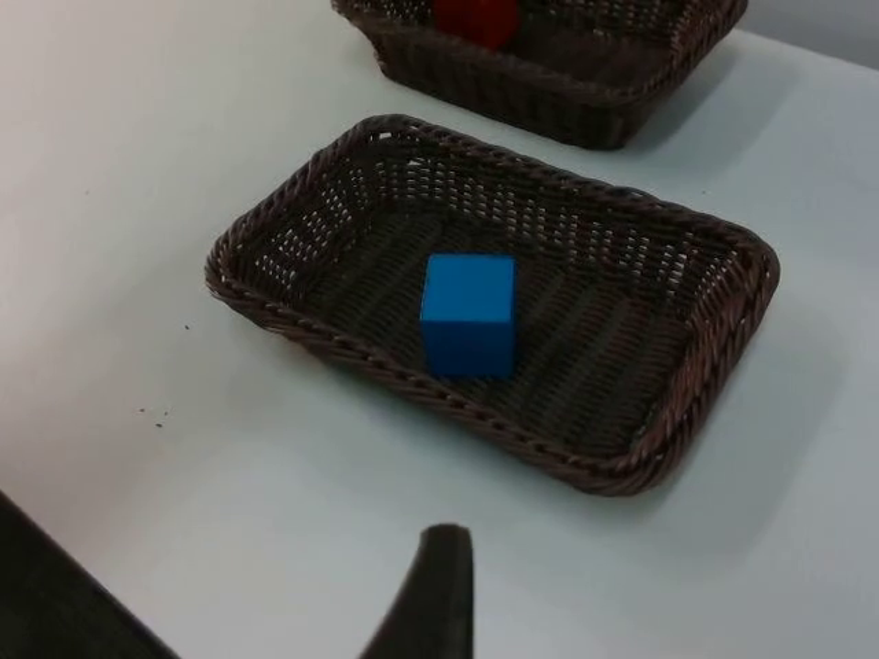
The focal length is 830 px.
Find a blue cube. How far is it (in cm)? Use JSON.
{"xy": [469, 302], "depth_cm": 45.2}
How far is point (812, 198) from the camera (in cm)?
58.5
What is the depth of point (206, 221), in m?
0.609
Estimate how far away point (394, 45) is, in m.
0.657
